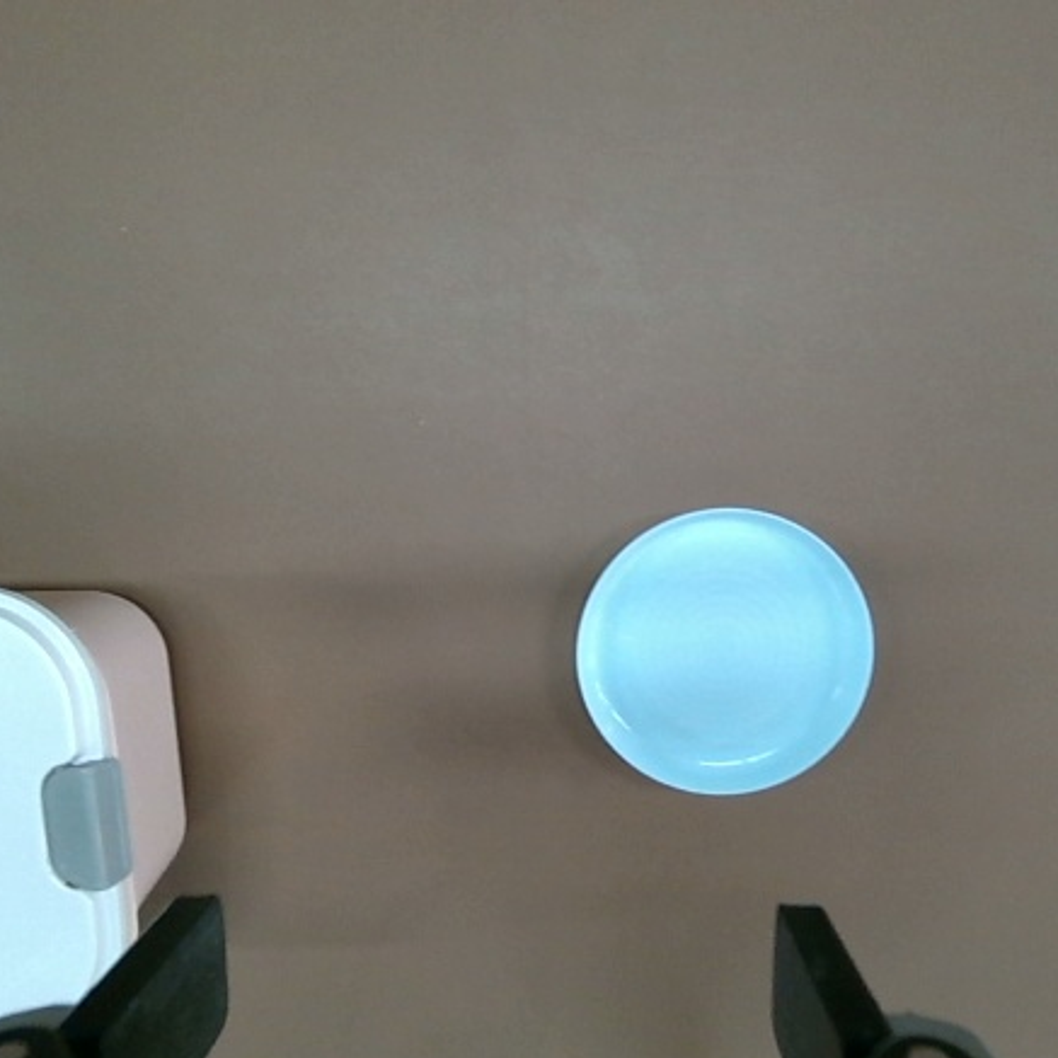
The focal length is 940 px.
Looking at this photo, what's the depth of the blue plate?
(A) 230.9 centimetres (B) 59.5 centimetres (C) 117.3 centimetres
B
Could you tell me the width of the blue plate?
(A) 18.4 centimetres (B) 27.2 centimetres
A
